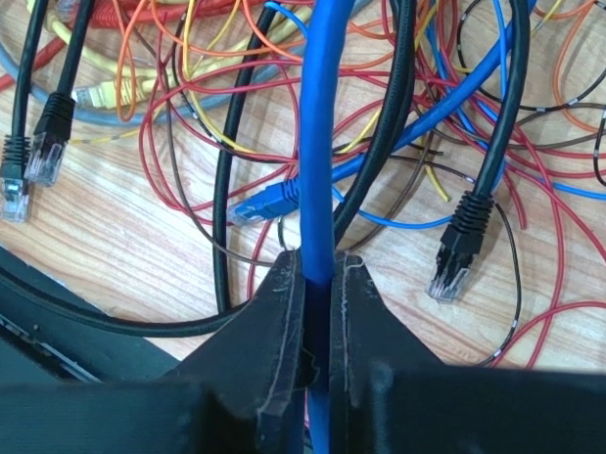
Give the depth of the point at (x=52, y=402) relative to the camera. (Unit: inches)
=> around 1.4 inches
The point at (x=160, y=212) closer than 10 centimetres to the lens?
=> no
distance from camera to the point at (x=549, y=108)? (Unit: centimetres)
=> around 23.2 centimetres
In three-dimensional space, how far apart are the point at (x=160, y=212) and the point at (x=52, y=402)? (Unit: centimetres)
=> around 27.0 centimetres
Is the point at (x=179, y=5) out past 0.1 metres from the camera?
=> yes
